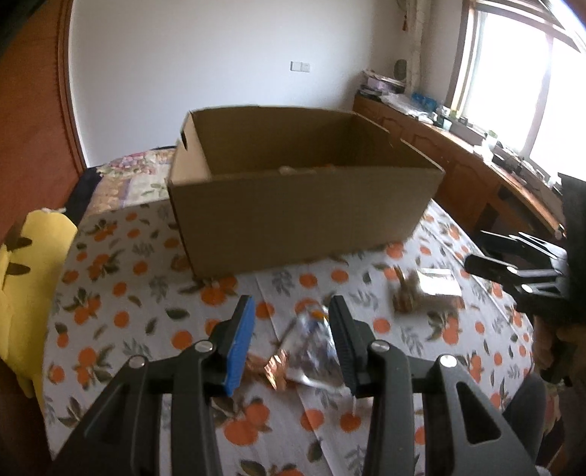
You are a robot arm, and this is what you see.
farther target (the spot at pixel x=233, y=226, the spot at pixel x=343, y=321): spot at pixel x=233, y=226
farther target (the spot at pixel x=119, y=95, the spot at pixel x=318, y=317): spot at pixel x=119, y=95
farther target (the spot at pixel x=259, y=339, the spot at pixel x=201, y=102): spot at pixel x=201, y=102
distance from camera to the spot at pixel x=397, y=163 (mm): 316
